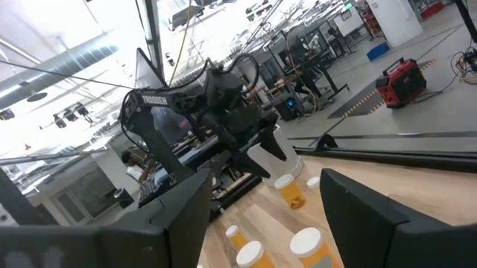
how much to move the arm left or right and up or down so it lines up with the white cap at (307, 241)
[A] right 3.0 inches / down 7.3 inches
[B] left 3.0 inches / up 7.3 inches
[C] right 3.0 inches / up 7.3 inches
[D] left 3.0 inches / down 7.3 inches
[A] right 3.0 inches / down 7.3 inches
With 3.7 inches more along my pointing direction, would I still be short of the white cap at (307, 241)?
[A] No
[B] Yes
[B] Yes
